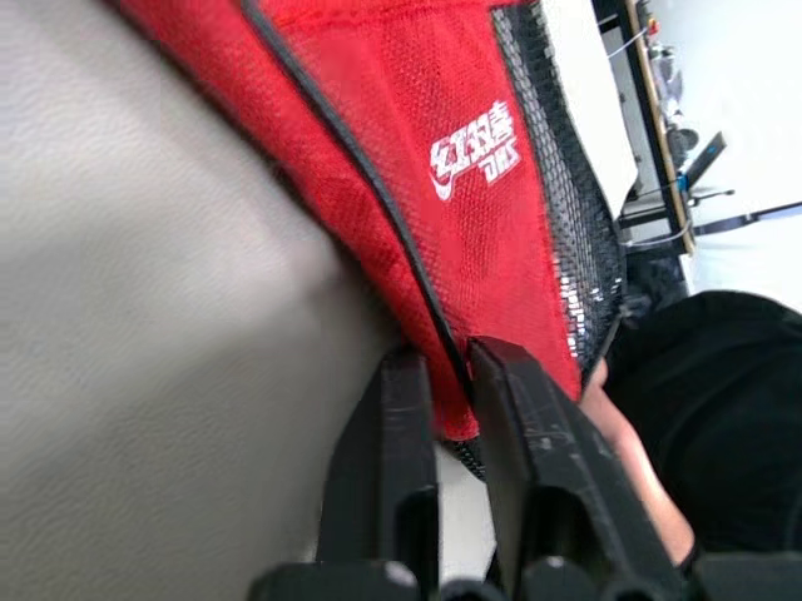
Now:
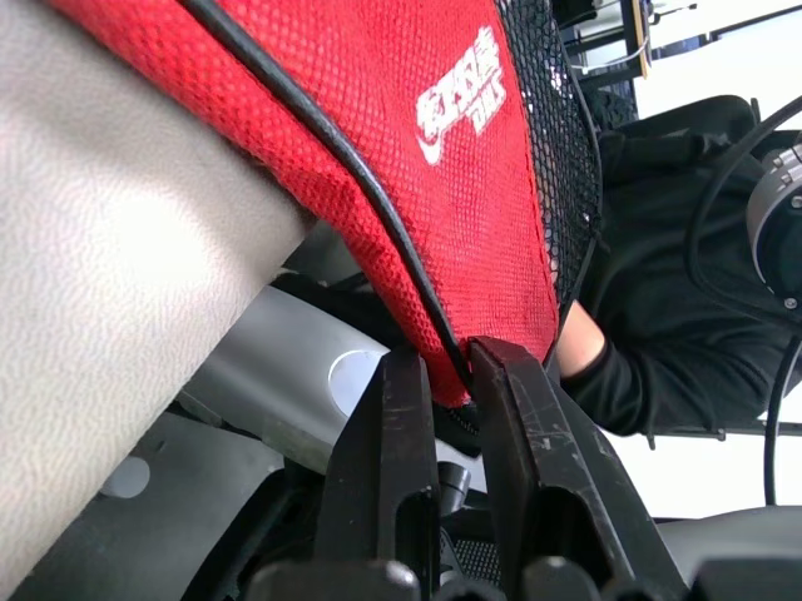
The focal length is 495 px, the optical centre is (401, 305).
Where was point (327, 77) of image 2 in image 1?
moved
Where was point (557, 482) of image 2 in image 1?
on the gripper
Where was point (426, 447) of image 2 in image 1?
on the gripper
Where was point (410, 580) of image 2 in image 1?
on the gripper
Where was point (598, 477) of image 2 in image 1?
on the gripper
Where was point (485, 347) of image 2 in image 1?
on the gripper
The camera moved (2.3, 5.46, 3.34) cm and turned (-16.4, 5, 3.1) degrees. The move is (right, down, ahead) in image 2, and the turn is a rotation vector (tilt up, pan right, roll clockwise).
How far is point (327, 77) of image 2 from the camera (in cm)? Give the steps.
Match in image 1: it moved, so can't triangulate
Depth by eye ≈ 7.0 cm
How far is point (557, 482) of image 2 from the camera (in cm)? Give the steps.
Match in image 1: it moves with the camera, so can't triangulate
Depth by eye ≈ 6.2 cm
